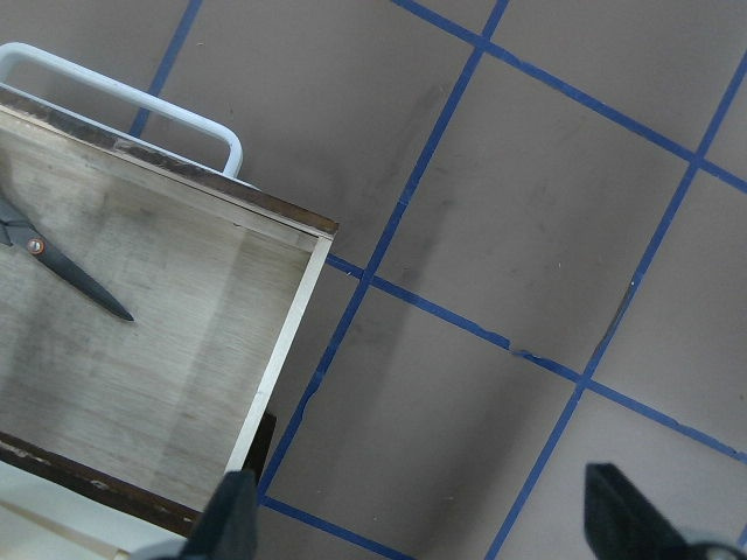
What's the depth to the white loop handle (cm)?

It's about 34.1 cm away.

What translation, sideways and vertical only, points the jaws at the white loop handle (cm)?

Move the gripper 24.3 cm left and 18.6 cm up.

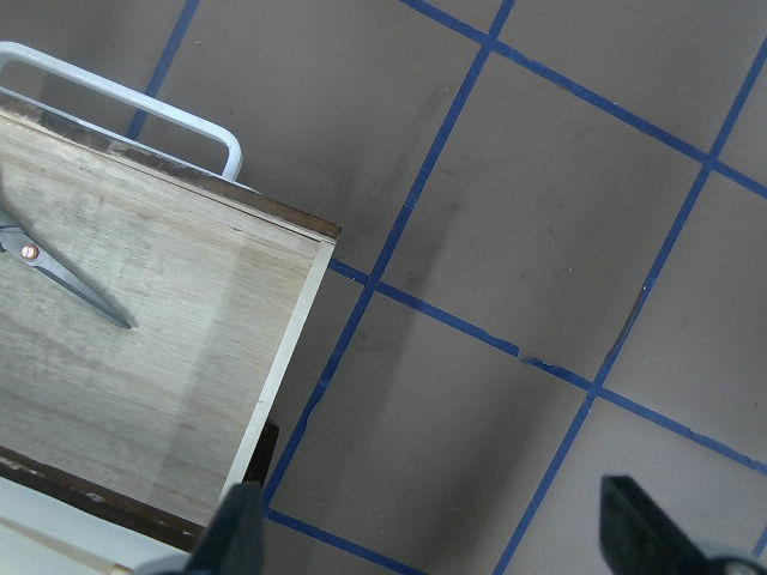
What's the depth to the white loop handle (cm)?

It's about 34.0 cm away.

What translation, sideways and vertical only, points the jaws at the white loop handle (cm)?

Move the gripper 24.4 cm left and 18.6 cm up.

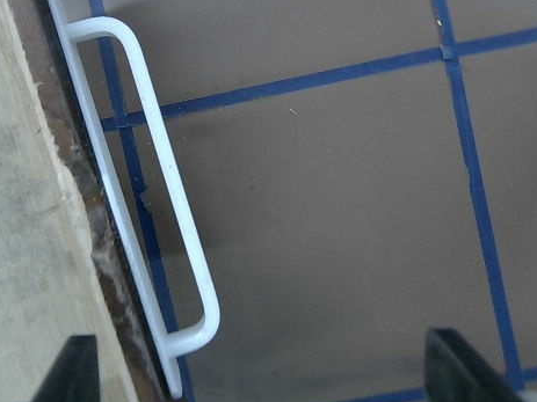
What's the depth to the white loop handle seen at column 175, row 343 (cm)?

It's about 26.0 cm away.

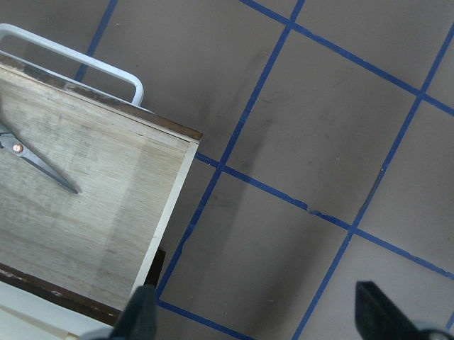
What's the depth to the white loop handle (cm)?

It's about 33.7 cm away.

